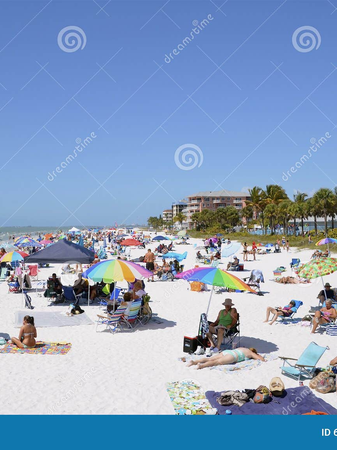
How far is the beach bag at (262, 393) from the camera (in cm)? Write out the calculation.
Edges: (251, 398), (271, 398)
True size ~ 27.6 cm
Apparent size = 271 - 251 = 20 px
Focal length ~ 380 px
Distance from the camera = focal length * true size / apparent size = 380 * 27.6 / 20 = 524.4 cm
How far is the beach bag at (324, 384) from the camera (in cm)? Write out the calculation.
Edges: (325, 371), (325, 393)
True size ~ 32.6 cm
Apparent size = 393 - 371 = 22 px
Distance from the camera = focal length * true size / apparent size = 380 * 32.6 / 22 = 563.1 cm
